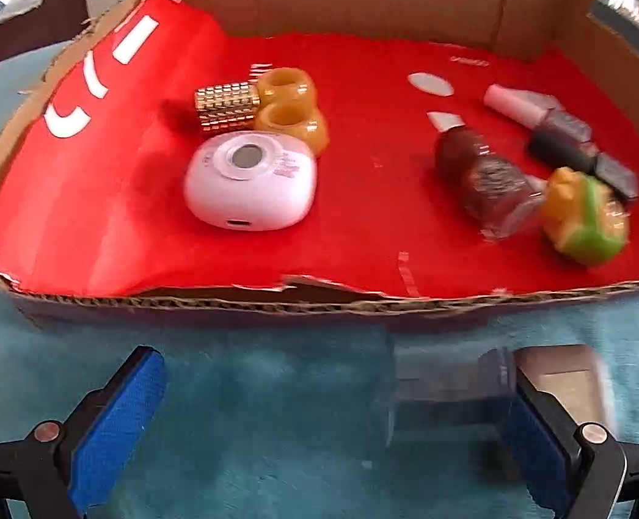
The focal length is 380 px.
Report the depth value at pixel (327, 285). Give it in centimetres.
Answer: 11.4 centimetres
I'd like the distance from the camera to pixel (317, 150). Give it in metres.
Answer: 0.174 metres
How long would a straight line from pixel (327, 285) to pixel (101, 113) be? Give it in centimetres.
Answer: 13.9 centimetres
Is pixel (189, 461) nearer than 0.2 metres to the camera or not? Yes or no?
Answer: Yes
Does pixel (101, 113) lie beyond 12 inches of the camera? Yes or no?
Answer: No
